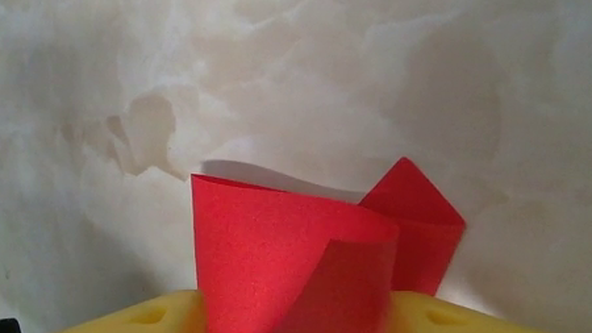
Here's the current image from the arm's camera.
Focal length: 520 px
Along the approach vector, what's the offset from the TCP to the red paper at (297, 270) in inches?
Answer:
Around 1.1 inches forward.
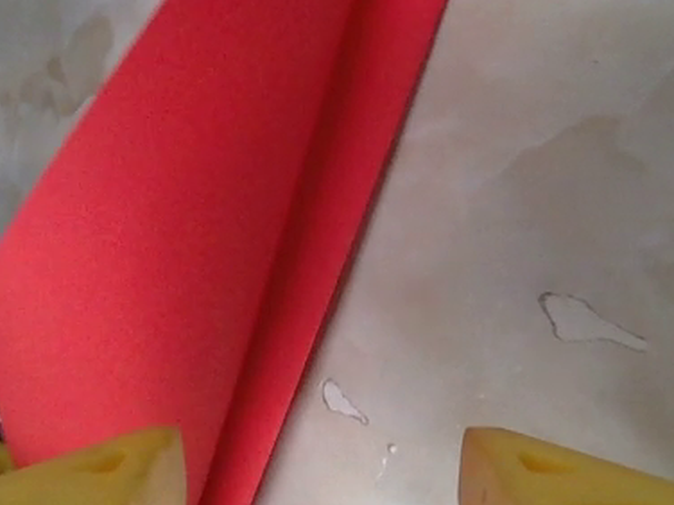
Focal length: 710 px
Along the approach vector, what's the offset from the TCP to the red paper at (158, 287) in inches?
Answer:
Around 1.2 inches forward.
